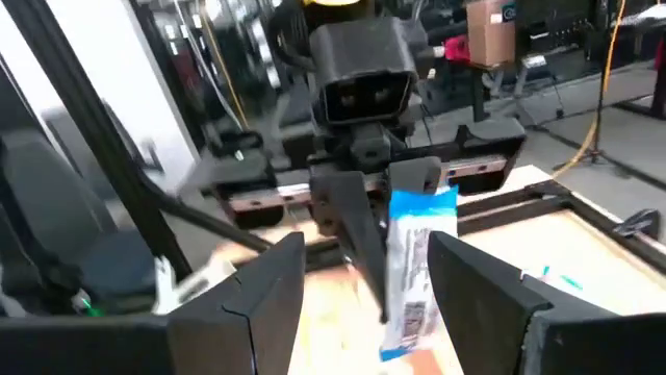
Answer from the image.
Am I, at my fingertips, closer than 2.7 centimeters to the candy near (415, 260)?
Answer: No.
